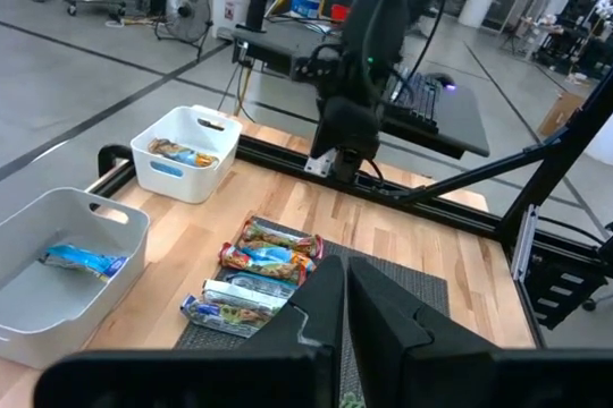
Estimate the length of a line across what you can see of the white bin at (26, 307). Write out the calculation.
Actual span: about 16.8 cm
Edge pixels: (9, 217), (89, 334)
Apparent span = sqrt((89 - 9)^2 + (334 - 217)^2) = 142 px
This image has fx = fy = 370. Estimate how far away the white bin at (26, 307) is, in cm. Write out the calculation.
Depth = focal length * actual span / apparent span = 370 * 16.8 / 142 = 43.8 cm
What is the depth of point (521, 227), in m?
0.722
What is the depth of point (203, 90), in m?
2.997
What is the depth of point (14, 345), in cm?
34.7
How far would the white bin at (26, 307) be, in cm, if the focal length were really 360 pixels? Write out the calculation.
Depth = focal length * actual span / apparent span = 360 * 16.8 / 142 = 42.6 cm
